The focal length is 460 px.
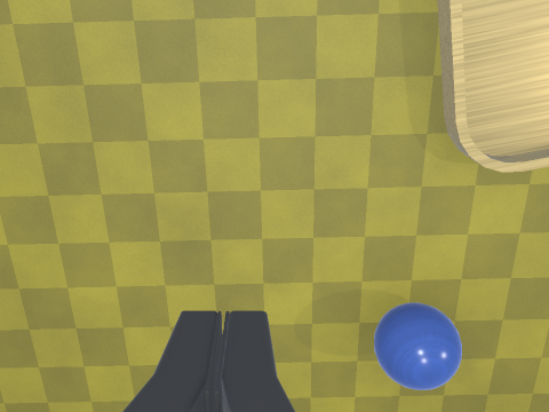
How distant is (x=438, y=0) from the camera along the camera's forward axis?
19.6 cm

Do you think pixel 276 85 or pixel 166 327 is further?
pixel 166 327

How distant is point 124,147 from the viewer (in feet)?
0.713

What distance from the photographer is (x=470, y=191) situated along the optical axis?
230 mm

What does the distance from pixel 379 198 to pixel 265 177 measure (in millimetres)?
58

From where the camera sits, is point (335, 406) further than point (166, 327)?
Yes

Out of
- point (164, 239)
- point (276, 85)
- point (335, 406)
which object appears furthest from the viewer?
point (335, 406)

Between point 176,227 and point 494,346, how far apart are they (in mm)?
191

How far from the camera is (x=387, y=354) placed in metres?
0.225

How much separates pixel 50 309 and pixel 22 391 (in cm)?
6.4

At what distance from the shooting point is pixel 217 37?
0.658 ft

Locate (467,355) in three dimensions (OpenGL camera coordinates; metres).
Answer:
(0.111, -0.086, -0.266)

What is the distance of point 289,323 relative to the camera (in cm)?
25.6

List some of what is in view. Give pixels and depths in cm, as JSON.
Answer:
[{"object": "ball", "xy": [418, 346], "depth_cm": 21.7}]

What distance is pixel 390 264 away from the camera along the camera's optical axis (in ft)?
0.800

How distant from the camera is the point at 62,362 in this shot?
0.861ft

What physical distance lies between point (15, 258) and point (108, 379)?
0.293ft

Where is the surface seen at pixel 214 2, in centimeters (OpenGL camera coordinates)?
(-2.6, 8.7, -19.5)
